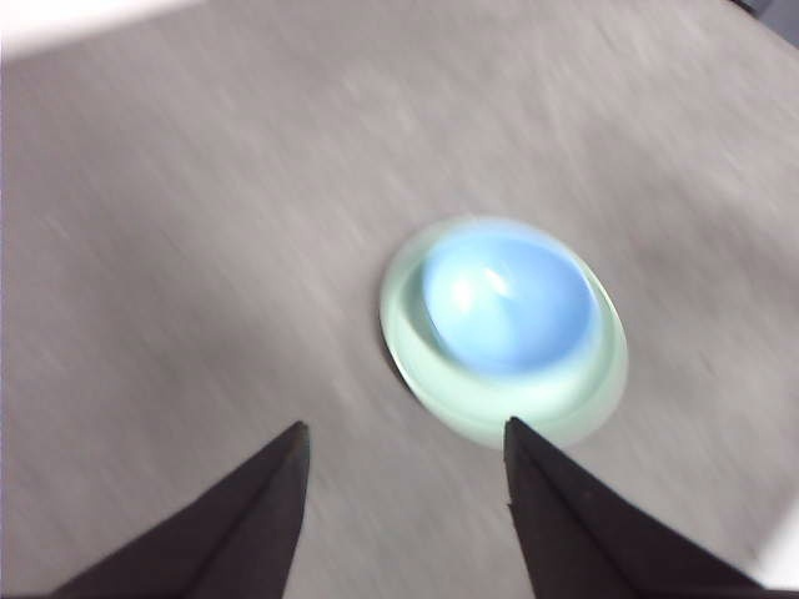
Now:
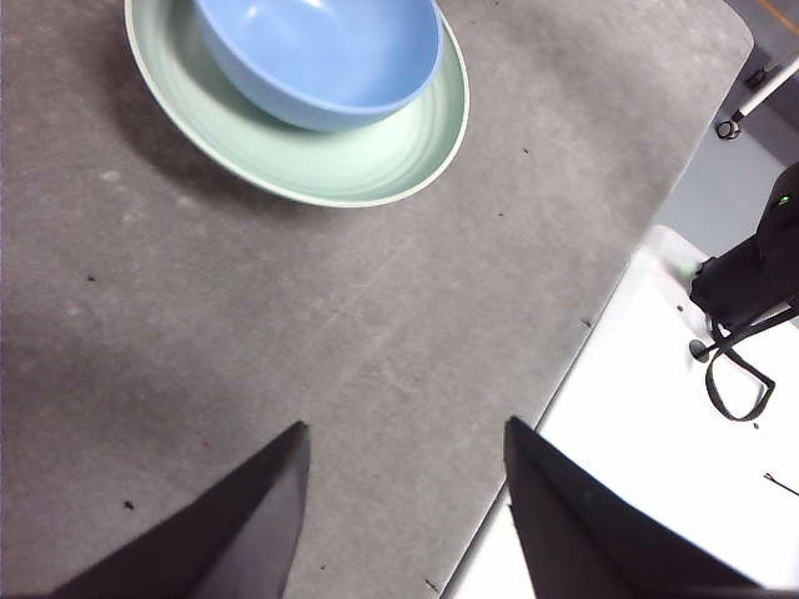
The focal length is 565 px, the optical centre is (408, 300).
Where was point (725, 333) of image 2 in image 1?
out of view
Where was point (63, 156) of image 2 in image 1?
[312, 379]
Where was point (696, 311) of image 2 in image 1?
out of view
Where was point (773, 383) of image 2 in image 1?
out of view
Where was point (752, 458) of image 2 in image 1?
out of view
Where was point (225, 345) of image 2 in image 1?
[413, 556]
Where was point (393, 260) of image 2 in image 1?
hidden
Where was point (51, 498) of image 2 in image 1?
out of view
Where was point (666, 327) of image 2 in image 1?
out of view
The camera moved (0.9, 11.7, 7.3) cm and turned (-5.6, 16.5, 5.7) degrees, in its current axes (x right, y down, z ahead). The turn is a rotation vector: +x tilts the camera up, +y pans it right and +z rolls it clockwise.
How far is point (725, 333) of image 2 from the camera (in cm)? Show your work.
Match in image 1: out of view, so can't triangulate
Depth ≈ 47.4 cm
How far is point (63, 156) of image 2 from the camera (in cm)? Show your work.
Match in image 1: (312, 379)
Lens distortion: small
Without the rotation = (312, 379) rotated by (5.6, -16.5, -5.7) degrees = (140, 346)
Parallax in y = 346 - 156 = 190 px
Pixels from centre = 346 - 300 = 46 px
Depth = (focal length * move down - pixels from centre * move ahead) / parallax = (565 * 11.7 - 46 * 7.3) / 190 = (6610.5 - 335.8) / 190 = 6274.7 / 190 = 33.0 cm
